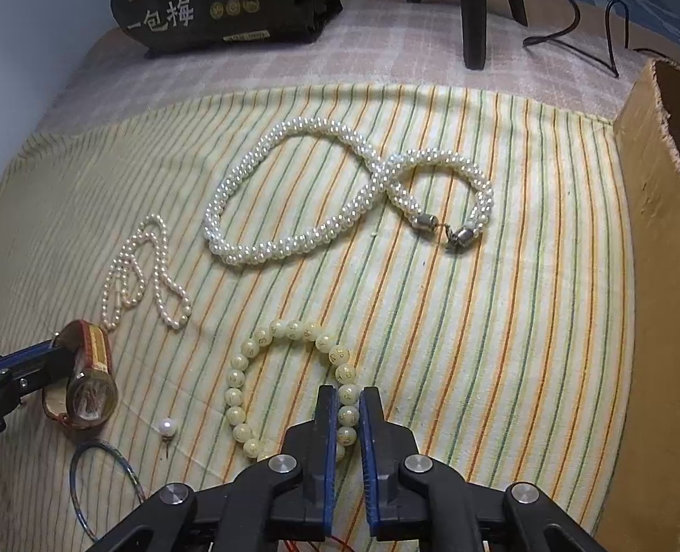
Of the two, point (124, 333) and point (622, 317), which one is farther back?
point (124, 333)
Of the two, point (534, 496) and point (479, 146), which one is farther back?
point (479, 146)
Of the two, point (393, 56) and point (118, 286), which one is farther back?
point (393, 56)
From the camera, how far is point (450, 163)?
roughly 0.161 meters
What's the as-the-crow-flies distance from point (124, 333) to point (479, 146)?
roughly 0.213 meters
